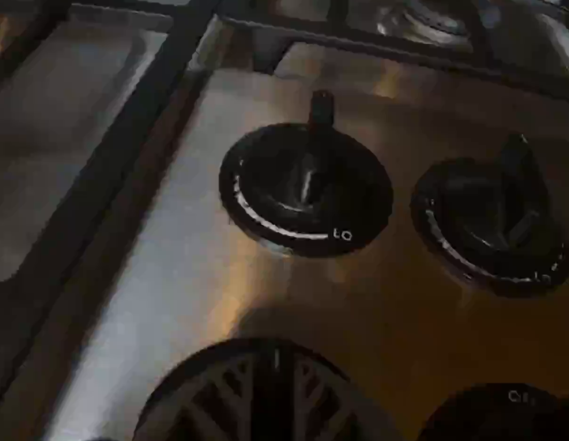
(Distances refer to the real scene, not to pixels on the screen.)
| straight-line distance point (90, 368) to point (30, 24) | 16 cm |
| measured depth of point (238, 367) | 10 cm |
| camera-to-point (566, 182) distance | 20 cm |
| depth at point (321, 85) | 22 cm |
